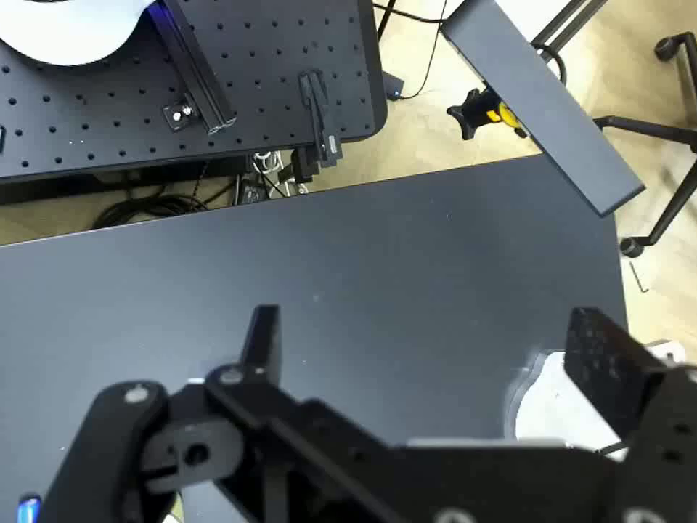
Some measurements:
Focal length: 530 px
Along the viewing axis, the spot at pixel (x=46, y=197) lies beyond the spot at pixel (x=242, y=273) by 664 mm.
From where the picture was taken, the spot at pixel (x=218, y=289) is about 578 mm away.
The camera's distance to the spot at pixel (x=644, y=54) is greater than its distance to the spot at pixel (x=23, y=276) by 1407 mm.
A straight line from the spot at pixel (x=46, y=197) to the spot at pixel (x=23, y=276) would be 856 mm long.
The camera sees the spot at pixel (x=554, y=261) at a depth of 722 mm.
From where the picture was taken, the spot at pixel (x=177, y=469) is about 111 mm away.
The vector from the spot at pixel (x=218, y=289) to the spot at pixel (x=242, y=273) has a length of 32 mm.
